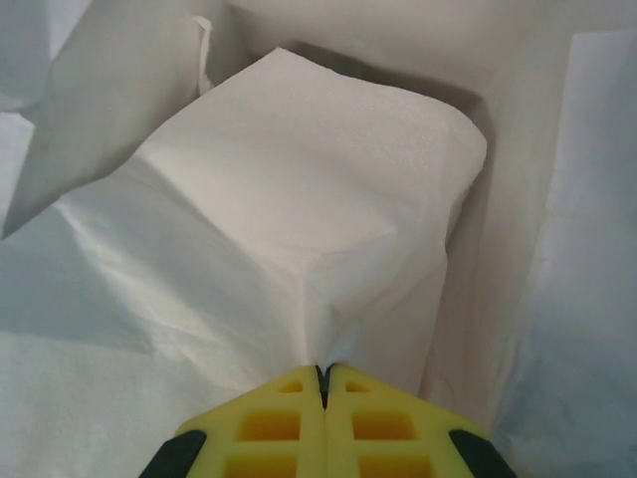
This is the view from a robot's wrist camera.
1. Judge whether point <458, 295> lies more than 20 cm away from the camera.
No.
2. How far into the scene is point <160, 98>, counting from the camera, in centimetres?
Roughly 13.0 cm.
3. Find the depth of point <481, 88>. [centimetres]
Roughly 15.4 cm.
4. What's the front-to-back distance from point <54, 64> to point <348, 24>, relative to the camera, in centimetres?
Roughly 6.4 cm.
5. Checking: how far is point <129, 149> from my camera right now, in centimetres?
Roughly 12.1 cm.
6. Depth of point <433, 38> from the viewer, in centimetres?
Roughly 14.1 cm.
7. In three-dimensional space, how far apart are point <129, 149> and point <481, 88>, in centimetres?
Roughly 13.2 cm.
